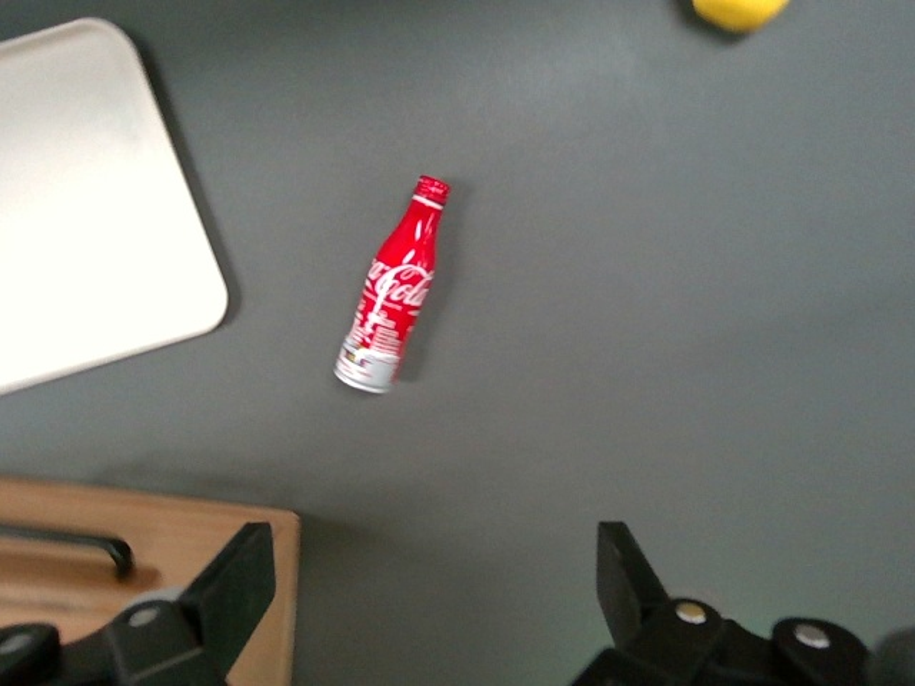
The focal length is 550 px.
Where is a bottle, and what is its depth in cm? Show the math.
Position in the image: (402, 270)
Opposite edges: (360, 387), (435, 179)
Span in pixels = √((435 - 360)² + (387 - 179)²) = 221 px
Real span ≈ 18.3 cm
Depth = focal length · real span / span in pixels = 550 · 18.3 / 221 = 45.5 cm
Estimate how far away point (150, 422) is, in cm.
51.6
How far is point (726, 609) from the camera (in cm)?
57.9
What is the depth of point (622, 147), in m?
0.476
